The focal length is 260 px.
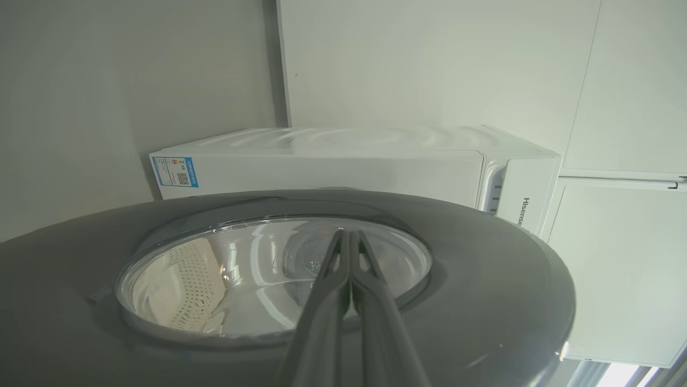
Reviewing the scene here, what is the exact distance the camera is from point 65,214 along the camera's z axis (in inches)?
16.47
